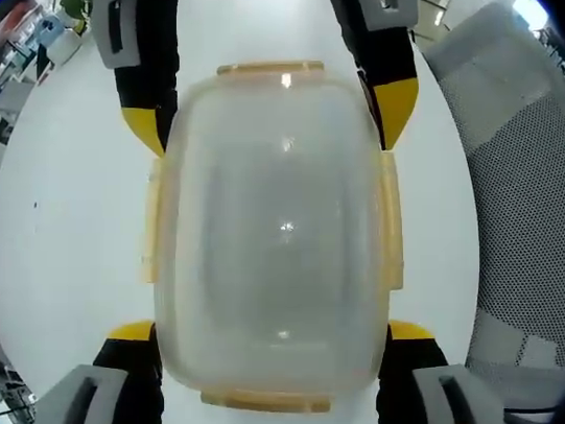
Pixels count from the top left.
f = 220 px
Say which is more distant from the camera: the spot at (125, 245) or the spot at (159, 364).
The spot at (125, 245)
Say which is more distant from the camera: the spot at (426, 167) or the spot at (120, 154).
The spot at (120, 154)
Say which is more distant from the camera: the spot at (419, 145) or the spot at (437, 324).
The spot at (419, 145)
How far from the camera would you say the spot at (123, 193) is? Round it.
0.18 meters
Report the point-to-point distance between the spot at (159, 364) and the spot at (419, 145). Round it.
0.24 meters
